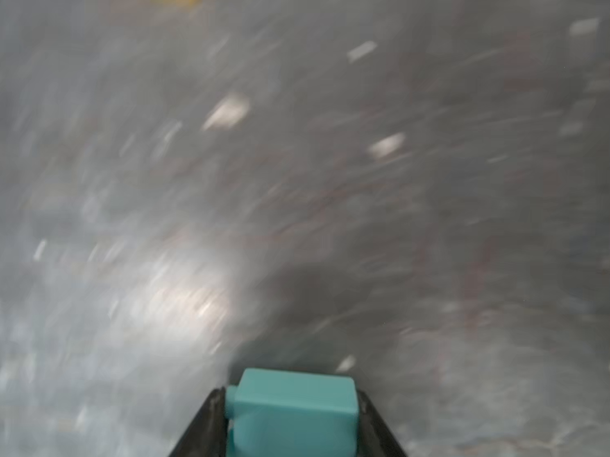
The distance from the fingertips to the light blue lego brick near (x=293, y=429) is 1.5cm.
